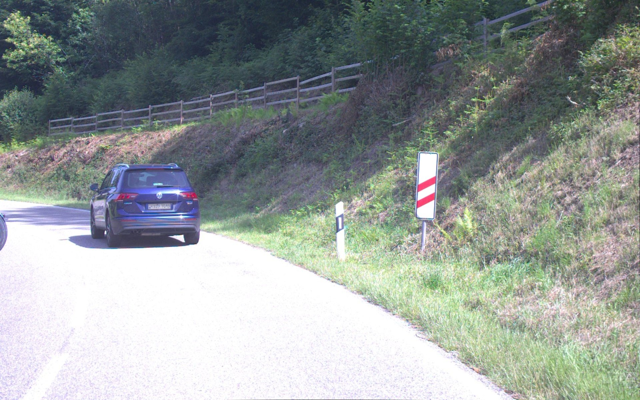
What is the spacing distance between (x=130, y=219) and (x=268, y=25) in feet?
120

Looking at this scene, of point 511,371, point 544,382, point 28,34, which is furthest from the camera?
point 28,34

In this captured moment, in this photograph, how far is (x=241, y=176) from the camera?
117 ft

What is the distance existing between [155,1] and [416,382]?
56879 mm

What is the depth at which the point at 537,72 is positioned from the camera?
20228mm

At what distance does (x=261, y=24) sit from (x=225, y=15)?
97.4 inches

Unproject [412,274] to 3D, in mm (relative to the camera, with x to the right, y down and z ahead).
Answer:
(1217, 999, 14642)

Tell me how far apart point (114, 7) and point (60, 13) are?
4.66 m

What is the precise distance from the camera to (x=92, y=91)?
66127 millimetres

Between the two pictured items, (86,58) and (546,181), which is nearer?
(546,181)

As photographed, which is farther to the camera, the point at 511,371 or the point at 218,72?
the point at 218,72

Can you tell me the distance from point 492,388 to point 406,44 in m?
20.4

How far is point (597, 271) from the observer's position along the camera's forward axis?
1039 centimetres

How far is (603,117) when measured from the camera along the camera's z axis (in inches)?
576

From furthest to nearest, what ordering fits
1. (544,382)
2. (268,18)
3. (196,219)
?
(268,18)
(196,219)
(544,382)

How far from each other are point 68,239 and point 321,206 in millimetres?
5637

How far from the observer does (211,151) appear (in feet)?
130

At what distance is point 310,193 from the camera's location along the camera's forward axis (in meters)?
28.0

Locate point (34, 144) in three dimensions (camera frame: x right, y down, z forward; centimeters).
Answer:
(-1479, -266, 5954)

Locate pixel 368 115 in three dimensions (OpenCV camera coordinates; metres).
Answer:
(1.27, -2.01, 28.72)

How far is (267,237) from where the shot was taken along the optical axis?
23.1 metres

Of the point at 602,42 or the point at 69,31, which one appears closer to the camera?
the point at 602,42

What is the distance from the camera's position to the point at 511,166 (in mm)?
17124
